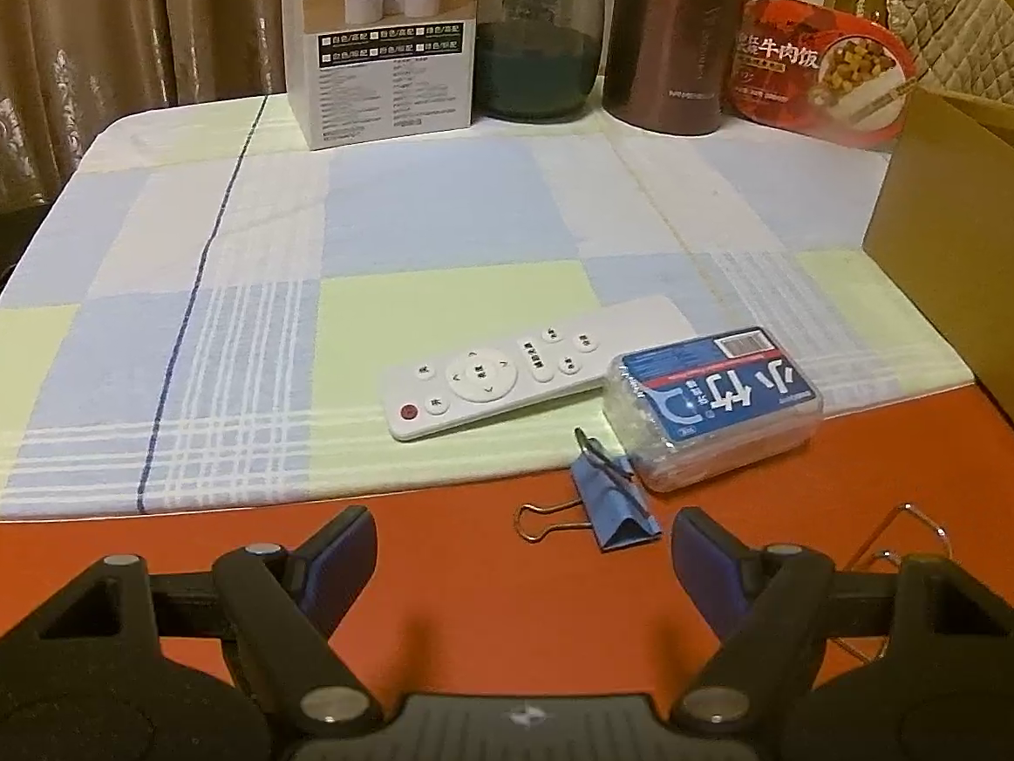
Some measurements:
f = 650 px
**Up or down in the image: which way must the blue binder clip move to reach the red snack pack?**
up

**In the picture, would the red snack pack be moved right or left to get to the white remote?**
left

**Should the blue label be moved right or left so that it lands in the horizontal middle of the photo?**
left

